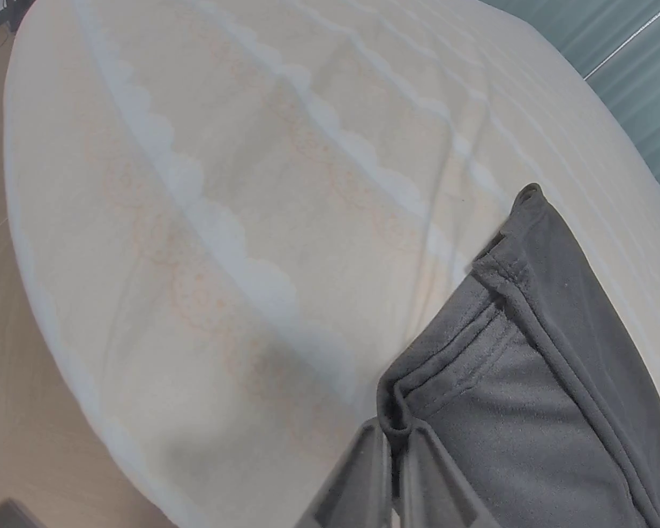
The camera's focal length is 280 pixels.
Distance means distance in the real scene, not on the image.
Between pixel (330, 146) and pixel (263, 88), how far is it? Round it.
Approximately 5 cm

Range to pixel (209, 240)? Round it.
Approximately 10 cm

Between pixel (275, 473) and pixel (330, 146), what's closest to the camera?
Pixel (275, 473)

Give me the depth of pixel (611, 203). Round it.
Approximately 23 cm

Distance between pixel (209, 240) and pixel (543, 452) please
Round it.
Approximately 17 cm

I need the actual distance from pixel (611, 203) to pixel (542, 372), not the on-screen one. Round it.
Approximately 31 cm

